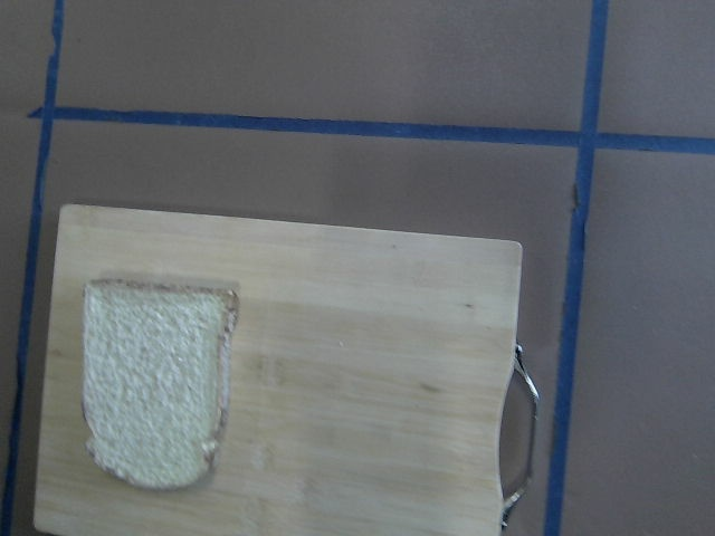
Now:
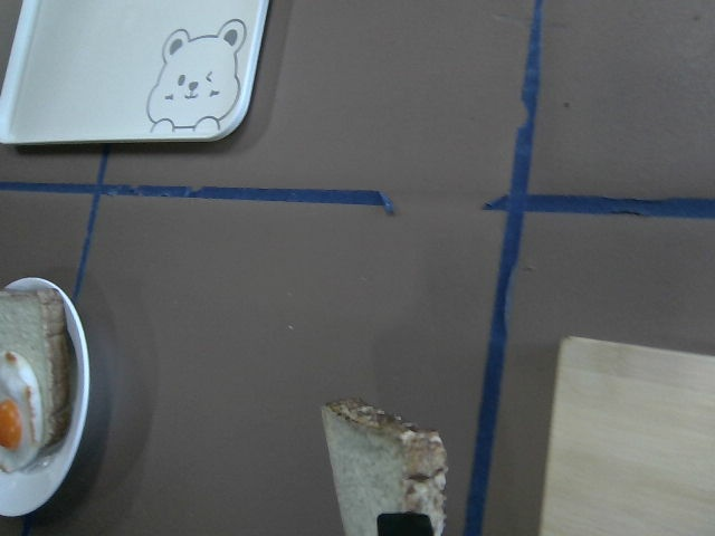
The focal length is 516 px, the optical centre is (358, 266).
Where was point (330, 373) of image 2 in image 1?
out of view
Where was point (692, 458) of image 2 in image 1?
[128, 272]
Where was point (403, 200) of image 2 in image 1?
out of view
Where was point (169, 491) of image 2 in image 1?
out of view
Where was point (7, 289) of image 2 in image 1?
out of view
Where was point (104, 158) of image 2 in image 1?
out of view
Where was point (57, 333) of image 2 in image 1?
out of view
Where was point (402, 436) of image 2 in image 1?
out of view
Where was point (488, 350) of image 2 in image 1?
[30, 220]
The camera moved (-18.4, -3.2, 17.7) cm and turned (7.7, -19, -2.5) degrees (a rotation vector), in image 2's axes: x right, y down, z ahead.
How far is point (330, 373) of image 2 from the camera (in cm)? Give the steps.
Match in image 1: out of view, so can't triangulate
Depth ≈ 33.9 cm
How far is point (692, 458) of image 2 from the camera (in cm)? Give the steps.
Match in image 1: (128, 272)
Lens distortion: small
With the camera's turn undone = (128, 272) rotated by (-7.7, 19, 2.5) degrees = (310, 333)
Parallax in x = 310 - 692 = -382 px
Pixels from centre = 310 - 358 = -48 px
Depth = (focal length × move right - pixels from centre × move ahead) / parallax = (516 × (-18.4) - (-48) × 17.7) / (-382) = (-9494.4 - (-849.6)) / (-382) = -8644.8 / (-382) = 22.6 cm
